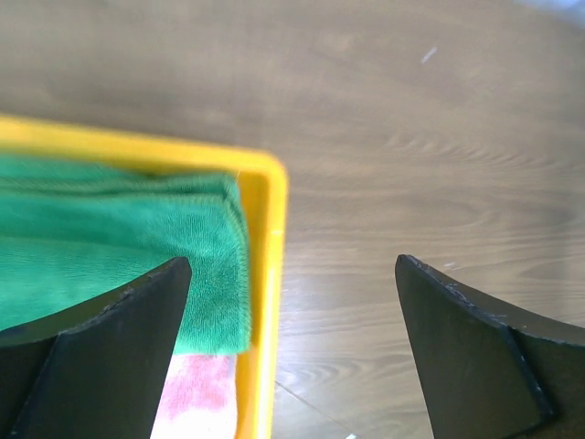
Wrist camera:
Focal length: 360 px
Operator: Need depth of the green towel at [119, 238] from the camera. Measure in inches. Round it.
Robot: Around 8 inches.
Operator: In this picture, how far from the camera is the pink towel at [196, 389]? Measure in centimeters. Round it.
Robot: Around 24 centimeters.
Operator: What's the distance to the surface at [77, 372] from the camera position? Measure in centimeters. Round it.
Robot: Around 7 centimeters.
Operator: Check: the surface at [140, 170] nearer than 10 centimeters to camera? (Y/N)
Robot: N.
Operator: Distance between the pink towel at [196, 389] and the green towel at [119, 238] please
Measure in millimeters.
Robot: Around 113 millimeters.
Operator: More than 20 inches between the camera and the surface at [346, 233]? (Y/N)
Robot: N.
